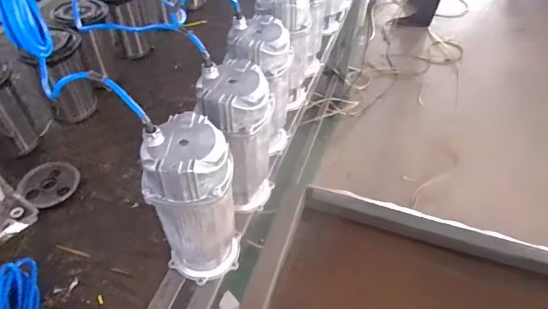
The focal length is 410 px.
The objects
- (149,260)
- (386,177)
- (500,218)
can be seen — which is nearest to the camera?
(149,260)

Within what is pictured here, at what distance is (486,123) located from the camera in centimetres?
240.6

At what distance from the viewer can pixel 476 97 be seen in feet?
8.25

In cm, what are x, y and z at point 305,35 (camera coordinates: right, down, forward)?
(7.5, -27.9, 95.9)

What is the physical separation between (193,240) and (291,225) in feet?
0.84

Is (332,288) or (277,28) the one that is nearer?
(277,28)

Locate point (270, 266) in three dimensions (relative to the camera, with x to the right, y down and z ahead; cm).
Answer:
(-0.6, 21.1, 77.1)

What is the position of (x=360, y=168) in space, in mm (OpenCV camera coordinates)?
(508, 84, 2394)

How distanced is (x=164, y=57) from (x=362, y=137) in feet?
4.71

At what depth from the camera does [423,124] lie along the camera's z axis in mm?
2452

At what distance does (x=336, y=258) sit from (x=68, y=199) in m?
0.62

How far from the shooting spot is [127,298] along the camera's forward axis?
0.73 meters

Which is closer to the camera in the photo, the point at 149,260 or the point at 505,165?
the point at 149,260

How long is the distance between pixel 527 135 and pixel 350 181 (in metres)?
1.04

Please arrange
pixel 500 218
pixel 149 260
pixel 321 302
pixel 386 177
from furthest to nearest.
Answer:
pixel 386 177, pixel 500 218, pixel 321 302, pixel 149 260

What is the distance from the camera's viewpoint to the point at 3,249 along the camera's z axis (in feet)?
2.58

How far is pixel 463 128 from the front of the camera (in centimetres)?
239.8

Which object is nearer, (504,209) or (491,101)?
(504,209)

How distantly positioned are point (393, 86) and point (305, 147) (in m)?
1.03

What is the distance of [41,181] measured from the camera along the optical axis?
895 millimetres

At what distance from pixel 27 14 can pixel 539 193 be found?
2.35m

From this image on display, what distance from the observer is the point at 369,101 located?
2504mm

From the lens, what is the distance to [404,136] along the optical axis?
2438 mm
